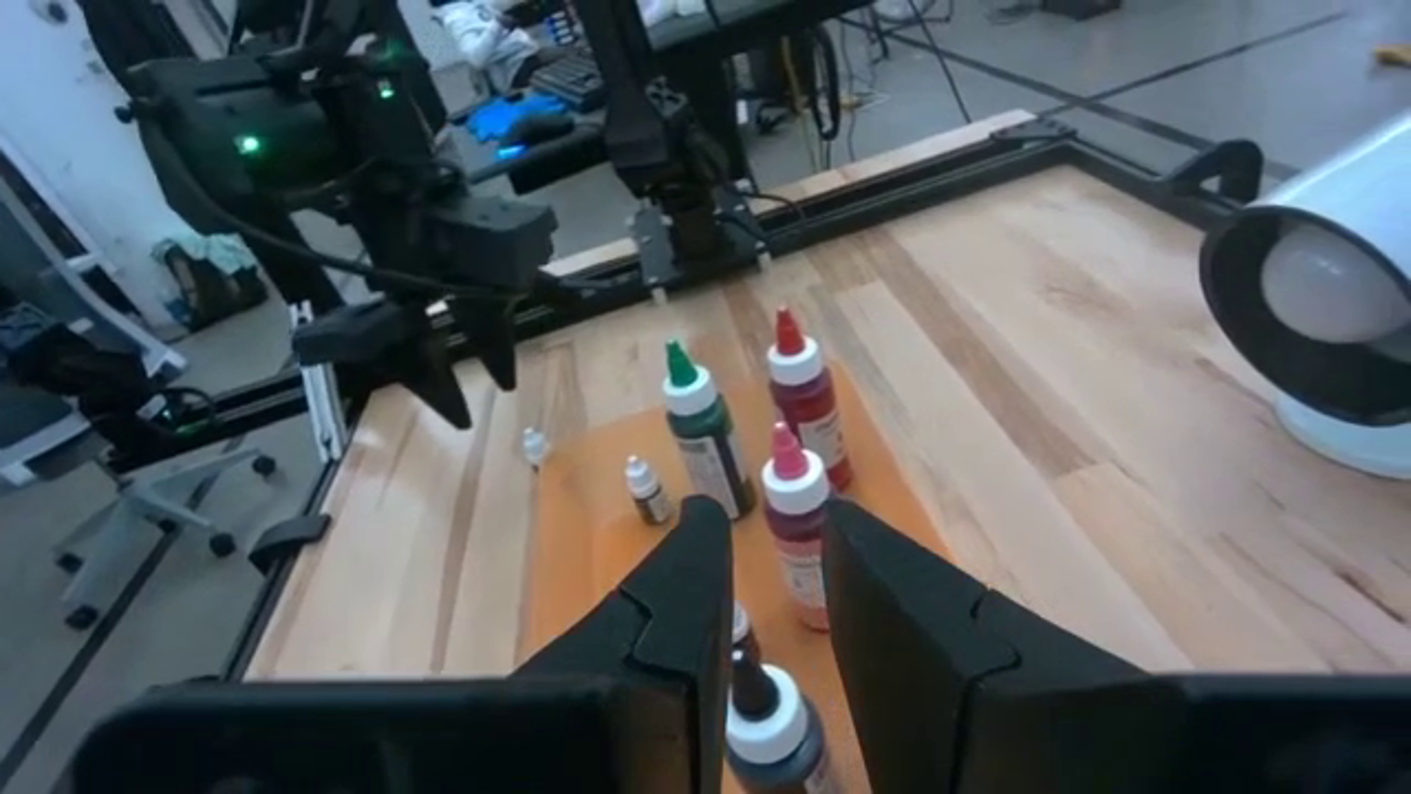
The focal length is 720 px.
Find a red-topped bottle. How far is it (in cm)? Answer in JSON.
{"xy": [801, 382], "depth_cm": 38.3}
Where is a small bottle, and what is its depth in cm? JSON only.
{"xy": [777, 746], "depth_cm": 22.3}
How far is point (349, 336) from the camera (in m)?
0.36
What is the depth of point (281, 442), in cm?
263.9
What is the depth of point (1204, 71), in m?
3.03
